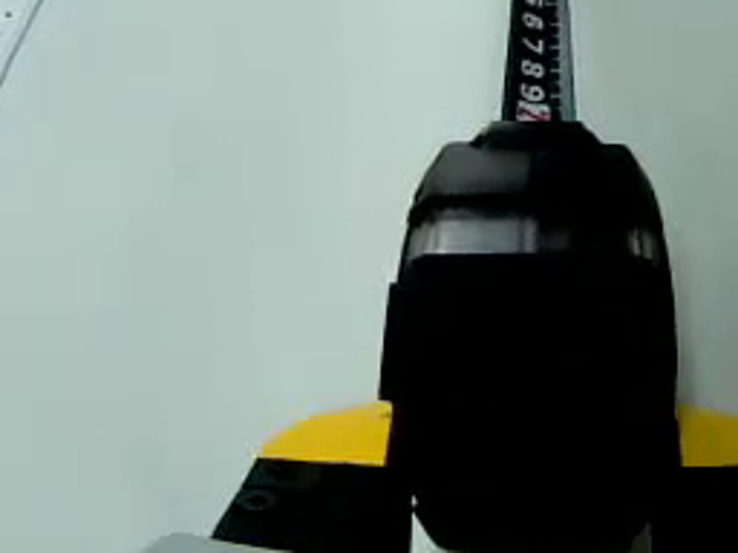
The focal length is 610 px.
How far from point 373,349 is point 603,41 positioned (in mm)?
125

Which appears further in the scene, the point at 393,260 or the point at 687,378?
the point at 393,260

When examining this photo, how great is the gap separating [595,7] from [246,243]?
14.3 centimetres

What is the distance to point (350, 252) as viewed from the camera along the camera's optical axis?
18.3 cm

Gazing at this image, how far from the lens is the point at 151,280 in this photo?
199mm

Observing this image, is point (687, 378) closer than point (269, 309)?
Yes

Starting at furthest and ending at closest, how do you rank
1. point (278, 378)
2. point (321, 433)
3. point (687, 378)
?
1. point (278, 378)
2. point (687, 378)
3. point (321, 433)

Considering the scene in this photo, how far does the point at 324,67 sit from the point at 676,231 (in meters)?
0.130

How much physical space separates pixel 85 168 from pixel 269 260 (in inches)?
3.76

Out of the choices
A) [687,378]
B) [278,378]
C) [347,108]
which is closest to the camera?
[687,378]

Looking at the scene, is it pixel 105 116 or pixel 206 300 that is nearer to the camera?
pixel 206 300

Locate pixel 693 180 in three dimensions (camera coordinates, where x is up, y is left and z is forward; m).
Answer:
(0.026, -0.095, 0.160)

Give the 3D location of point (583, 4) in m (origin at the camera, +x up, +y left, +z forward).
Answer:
(0.095, -0.073, 0.187)

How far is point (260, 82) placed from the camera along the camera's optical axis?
0.694 feet

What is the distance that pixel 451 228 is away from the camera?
0.089 m

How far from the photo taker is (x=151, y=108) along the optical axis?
0.730 feet

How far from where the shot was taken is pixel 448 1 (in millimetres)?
202

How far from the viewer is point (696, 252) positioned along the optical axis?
0.154 metres

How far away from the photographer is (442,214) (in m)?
0.091

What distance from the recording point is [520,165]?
9.1cm

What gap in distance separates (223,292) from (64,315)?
70 millimetres

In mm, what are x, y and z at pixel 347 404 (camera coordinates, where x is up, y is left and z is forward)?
(-36, 7, 170)

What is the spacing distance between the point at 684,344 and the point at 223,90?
17.6 cm
